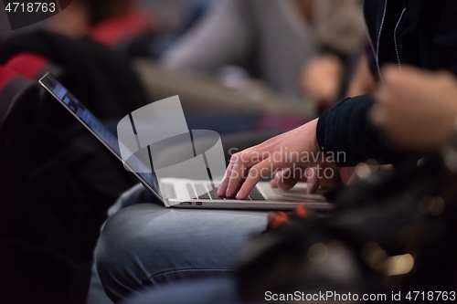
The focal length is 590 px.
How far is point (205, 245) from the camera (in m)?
0.69
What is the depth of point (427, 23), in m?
0.71
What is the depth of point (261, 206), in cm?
73.1
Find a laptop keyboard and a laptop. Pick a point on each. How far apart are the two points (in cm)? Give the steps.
Laptop keyboard: at (206, 193), depth ≈ 76.0 cm
Laptop: at (178, 185), depth ≈ 81.6 cm
Offset across the image ≈ 4.1 cm
Depth offset = 81.6 − 76.0 = 5.6 cm
Distance = √(offset across the image² + depth offset²) = √(4.1² + 5.6²) = 6.9 cm
